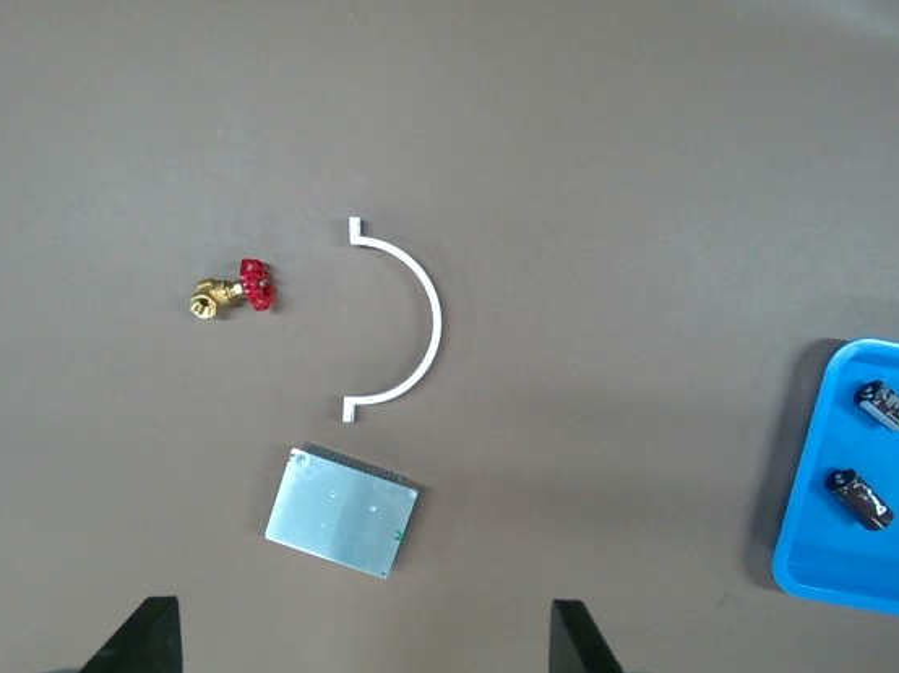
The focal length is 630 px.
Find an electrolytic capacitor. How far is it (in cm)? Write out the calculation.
Location: (851, 490)
Endpoints: (832, 471), (887, 526)
Apparent size = sqrt((887 - 832)^2 + (526 - 471)^2) = 78 px
Physical size ≈ 7.2 cm
Depth = focal length * physical size / apparent size = 630 * 7.2 / 78 = 58.2 cm
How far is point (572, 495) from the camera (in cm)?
64.8
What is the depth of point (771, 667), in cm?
66.9
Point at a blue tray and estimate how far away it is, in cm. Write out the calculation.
Location: (830, 560)
Endpoints: (845, 346), (845, 604)
Apparent size = 604 - 346 = 258 px
Physical size ≈ 25.9 cm
Depth = focal length * physical size / apparent size = 630 * 25.9 / 258 = 63.2 cm
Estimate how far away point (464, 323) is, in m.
0.625
